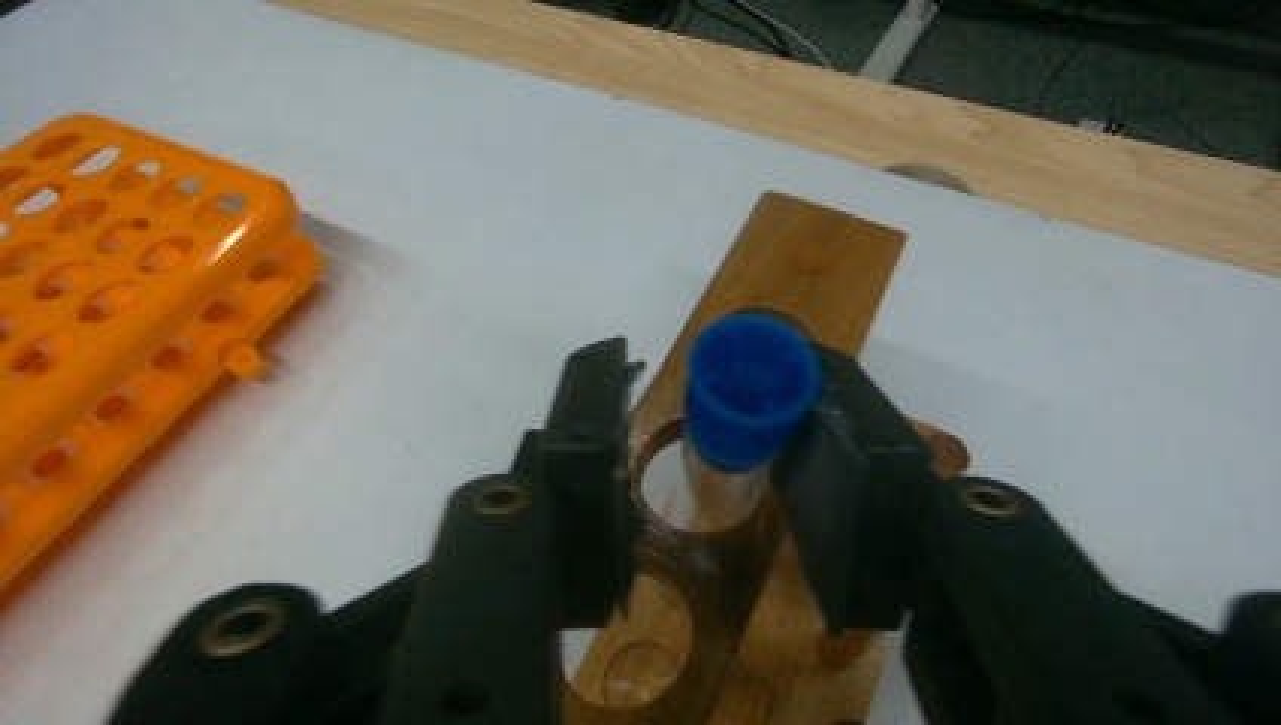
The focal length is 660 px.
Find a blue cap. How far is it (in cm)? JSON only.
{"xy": [753, 388], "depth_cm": 7.6}
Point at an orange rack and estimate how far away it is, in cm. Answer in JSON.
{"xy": [158, 264], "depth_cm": 21.5}
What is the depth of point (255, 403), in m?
0.234
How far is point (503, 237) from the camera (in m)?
0.276
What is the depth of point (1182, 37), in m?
1.403
